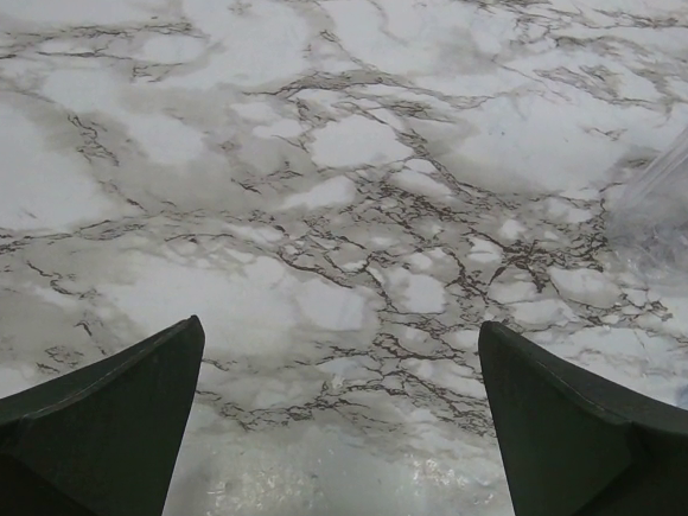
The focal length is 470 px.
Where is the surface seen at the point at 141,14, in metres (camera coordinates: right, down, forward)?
(-0.125, -0.151, 0.295)

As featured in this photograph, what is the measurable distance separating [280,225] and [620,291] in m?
0.183

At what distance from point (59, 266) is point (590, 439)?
0.689ft

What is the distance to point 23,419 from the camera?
2.90 inches

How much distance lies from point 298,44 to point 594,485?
297 mm

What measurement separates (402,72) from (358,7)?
71 mm

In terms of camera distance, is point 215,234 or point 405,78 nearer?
point 215,234

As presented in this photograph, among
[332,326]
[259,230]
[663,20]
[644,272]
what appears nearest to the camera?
[332,326]

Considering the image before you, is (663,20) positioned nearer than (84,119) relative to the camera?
No

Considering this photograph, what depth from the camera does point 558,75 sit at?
1.088 feet

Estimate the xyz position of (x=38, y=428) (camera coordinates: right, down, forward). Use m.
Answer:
(-0.048, 0.027, 0.074)

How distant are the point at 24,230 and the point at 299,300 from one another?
0.412 feet

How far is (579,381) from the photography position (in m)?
0.092

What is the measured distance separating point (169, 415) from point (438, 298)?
0.138 meters

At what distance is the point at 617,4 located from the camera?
401 millimetres

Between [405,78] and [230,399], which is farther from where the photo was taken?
[405,78]

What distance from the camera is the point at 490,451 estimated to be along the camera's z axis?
18.9 centimetres

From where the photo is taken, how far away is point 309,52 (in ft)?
0.988

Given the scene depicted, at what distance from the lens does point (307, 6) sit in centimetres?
32.6

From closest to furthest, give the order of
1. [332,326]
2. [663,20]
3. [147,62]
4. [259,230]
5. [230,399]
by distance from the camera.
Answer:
[230,399], [332,326], [259,230], [147,62], [663,20]

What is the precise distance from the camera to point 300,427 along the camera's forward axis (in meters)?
0.183

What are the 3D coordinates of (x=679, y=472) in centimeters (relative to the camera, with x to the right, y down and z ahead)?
(4.2, 2.7, 5.5)

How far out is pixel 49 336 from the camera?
188mm
